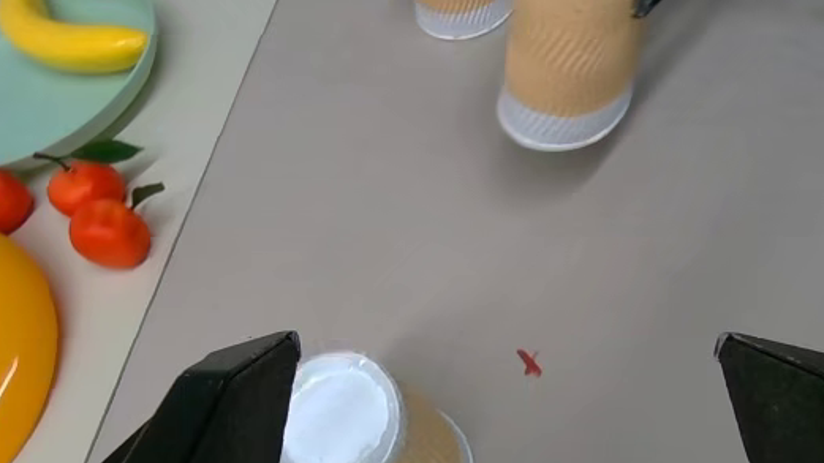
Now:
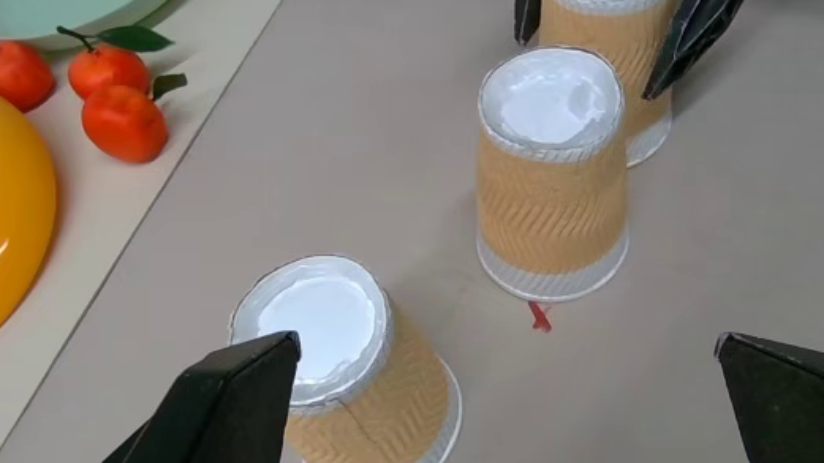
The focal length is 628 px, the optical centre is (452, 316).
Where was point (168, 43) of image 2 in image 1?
[137, 150]
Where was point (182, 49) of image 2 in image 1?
[151, 153]
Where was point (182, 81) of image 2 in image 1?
[159, 187]
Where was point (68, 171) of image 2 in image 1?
[61, 286]
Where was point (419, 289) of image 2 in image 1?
[415, 353]
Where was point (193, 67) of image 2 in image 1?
[165, 169]
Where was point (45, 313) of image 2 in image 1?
[62, 428]
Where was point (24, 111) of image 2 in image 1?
[7, 233]
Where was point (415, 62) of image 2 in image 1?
[374, 136]
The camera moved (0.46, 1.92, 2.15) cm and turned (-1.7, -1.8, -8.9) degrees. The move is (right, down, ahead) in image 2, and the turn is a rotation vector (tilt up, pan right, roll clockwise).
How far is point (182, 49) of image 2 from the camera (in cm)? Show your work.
Same point in image 1: (151, 153)
Lens distortion: small
With the camera's turn undone = (151, 153) rotated by (1.7, 1.8, 8.9) degrees = (202, 92)
Shift in y = 92 − 49 = 43 px
Pixels from centre = 92 − 316 = -224 px
Depth = (focal length × move down − pixels from centre × move ahead) ÷ shift = (628 × 1.92 − (-224) × 2.15) ÷ 43 = (1205.76 − (-481.6)) ÷ 43 = 1687.36 ÷ 43 = 39.2 cm
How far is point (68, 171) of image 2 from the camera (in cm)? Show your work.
Same point in image 1: (61, 286)
Lens distortion: small
With the camera's turn undone = (61, 286) rotated by (1.7, 1.8, 8.9) degrees = (97, 210)
Shift in y = 210 − 171 = 39 px
Pixels from centre = 210 − 316 = -106 px
Depth = (focal length × move down − pixels from centre × move ahead) ÷ shift = (628 × 1.92 − (-106) × 2.15) ÷ 39 = (1205.76 − (-227.9)) ÷ 39 = 1433.66 ÷ 39 = 36.8 cm
